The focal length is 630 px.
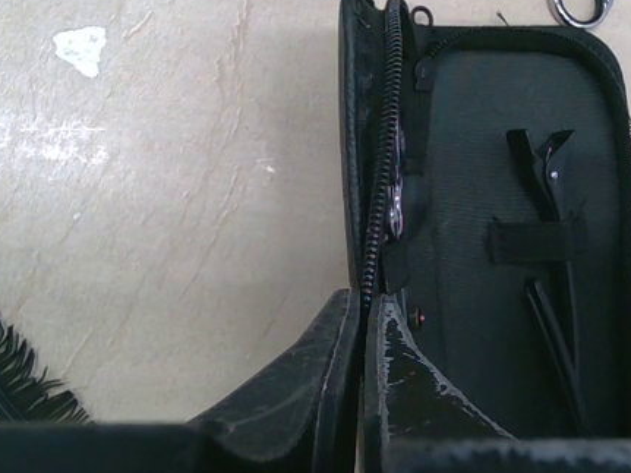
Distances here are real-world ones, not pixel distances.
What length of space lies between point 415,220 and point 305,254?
0.141 feet

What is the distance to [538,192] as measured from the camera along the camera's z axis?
0.798 ft

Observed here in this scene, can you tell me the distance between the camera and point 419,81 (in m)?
0.235

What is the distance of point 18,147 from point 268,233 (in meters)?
0.088

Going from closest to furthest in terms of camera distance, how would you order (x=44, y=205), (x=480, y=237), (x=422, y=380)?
1. (x=422, y=380)
2. (x=44, y=205)
3. (x=480, y=237)

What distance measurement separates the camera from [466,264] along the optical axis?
0.242 meters

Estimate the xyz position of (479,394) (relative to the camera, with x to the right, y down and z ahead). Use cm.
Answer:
(6.4, 6.2, 24.2)

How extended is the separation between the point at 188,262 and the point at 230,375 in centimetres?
4.3

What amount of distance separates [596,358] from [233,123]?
17.3 cm

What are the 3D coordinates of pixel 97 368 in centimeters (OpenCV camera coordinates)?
(-7.3, 4.5, 22.9)

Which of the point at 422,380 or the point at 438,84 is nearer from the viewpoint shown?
the point at 422,380

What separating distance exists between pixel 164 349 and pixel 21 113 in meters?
0.093

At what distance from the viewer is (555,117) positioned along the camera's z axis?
0.804ft

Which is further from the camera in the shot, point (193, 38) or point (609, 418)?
point (609, 418)

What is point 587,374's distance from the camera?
24.9cm

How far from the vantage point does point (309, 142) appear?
236 mm

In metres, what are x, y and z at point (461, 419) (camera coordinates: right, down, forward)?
(0.018, 0.023, 0.077)

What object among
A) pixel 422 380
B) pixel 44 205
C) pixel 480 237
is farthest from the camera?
pixel 480 237

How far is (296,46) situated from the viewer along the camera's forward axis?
0.768 ft

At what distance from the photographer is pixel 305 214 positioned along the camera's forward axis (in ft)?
0.777

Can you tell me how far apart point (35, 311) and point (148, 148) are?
6.6 cm

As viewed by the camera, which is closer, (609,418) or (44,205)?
(44,205)

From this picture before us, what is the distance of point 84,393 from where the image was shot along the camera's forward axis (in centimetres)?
22.8
